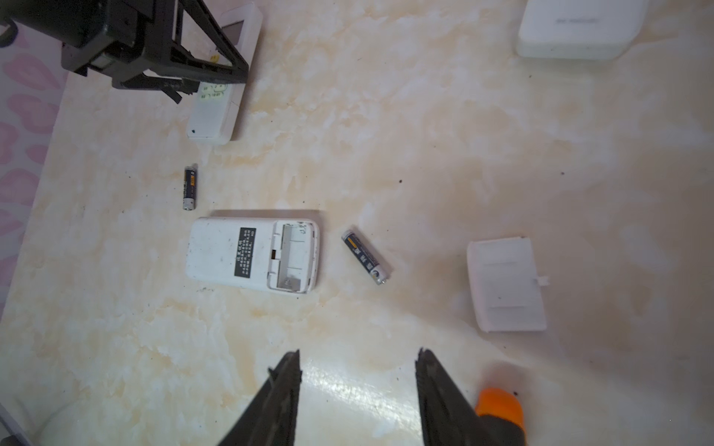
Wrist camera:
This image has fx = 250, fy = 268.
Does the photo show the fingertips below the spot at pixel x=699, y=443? No.
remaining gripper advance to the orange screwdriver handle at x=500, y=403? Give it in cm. The orange screwdriver handle at x=500, y=403: 1.1 centimetres.
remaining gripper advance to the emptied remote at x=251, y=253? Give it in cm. The emptied remote at x=251, y=253: 10.6 centimetres.
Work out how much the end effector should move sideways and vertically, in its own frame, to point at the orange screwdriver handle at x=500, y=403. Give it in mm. Move 74 millimetres right and 44 millimetres down.
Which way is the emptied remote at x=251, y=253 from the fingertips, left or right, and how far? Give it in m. Looks like 0.080 metres left.
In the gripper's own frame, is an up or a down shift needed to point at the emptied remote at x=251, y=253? Shift down.
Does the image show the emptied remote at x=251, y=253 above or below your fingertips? In the image, the emptied remote at x=251, y=253 is above the fingertips.
